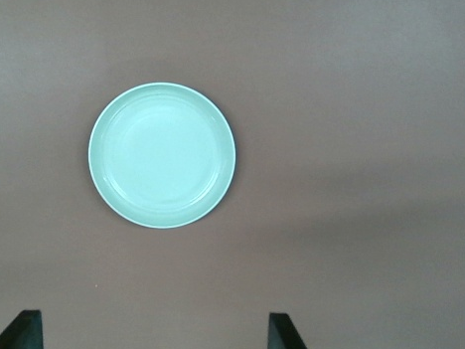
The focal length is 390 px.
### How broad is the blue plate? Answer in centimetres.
I'd say 19.8 centimetres.

